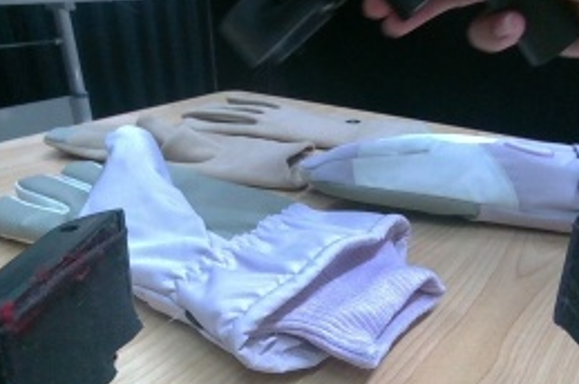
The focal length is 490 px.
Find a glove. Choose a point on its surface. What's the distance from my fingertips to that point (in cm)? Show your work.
Where the fingertips would meet: at (341, 251), depth: about 11.4 cm
Glove: at (515, 181), depth: about 28.0 cm
Ahead = object depth - fingertip depth = 28.0 - 11.4 = 16.6 cm
Right of the fingertips: about 11.5 cm
Down from the fingertips: about -2.9 cm
Distance = sqrt(ahead^2 + right^2 + down^2) = sqrt(16.6^2 + 11.5^2 + (-2.9)^2) = 20.4 cm
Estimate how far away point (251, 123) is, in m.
0.47
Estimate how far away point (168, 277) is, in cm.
20.1
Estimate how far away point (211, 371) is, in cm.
18.9
